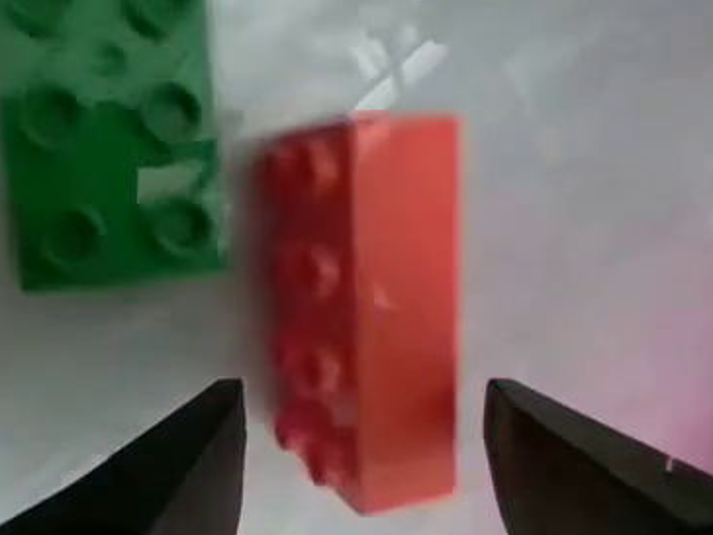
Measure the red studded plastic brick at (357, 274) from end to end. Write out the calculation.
True span ≈ 6.8 cm
Opposite edges: (357, 114), (357, 510)
Apparent span = 510 − 114 = 396 px
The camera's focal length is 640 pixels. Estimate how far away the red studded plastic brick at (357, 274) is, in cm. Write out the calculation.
Distance from the camera = focal length × true span / apparent span = 640 × 6.8 / 396 = 11.0 cm
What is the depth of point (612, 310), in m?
0.17
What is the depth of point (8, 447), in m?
0.11
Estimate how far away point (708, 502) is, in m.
0.06
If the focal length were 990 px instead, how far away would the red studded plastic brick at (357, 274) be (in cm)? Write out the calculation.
Distance from the camera = focal length × true span / apparent span = 990 × 6.8 / 396 = 17.0 cm
